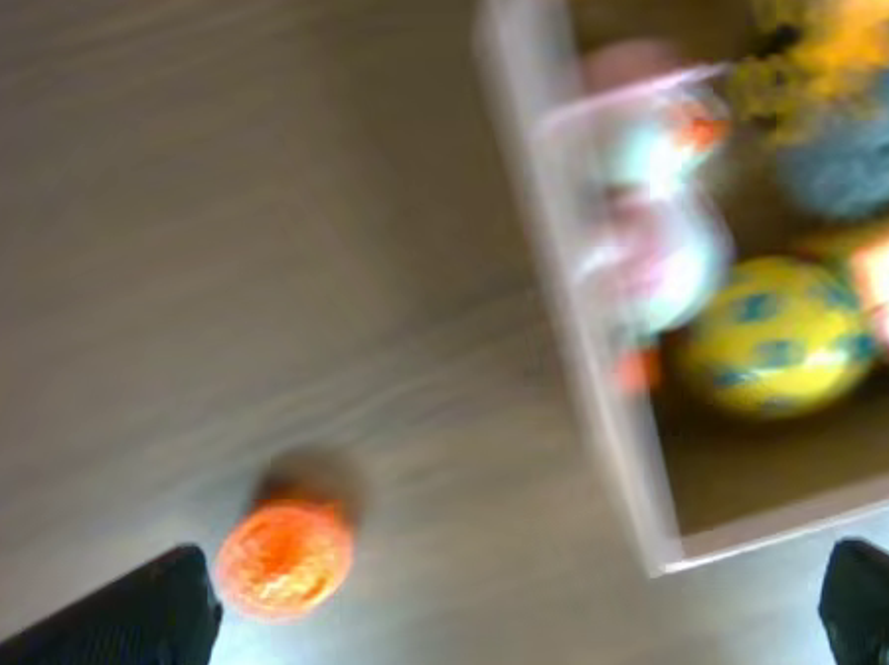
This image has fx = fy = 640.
The orange ball seen at [287, 557] lies to the gripper's left.
The orange ball seen at [287, 557] lies ahead of the gripper tips, along the gripper axis, by 140 millimetres.
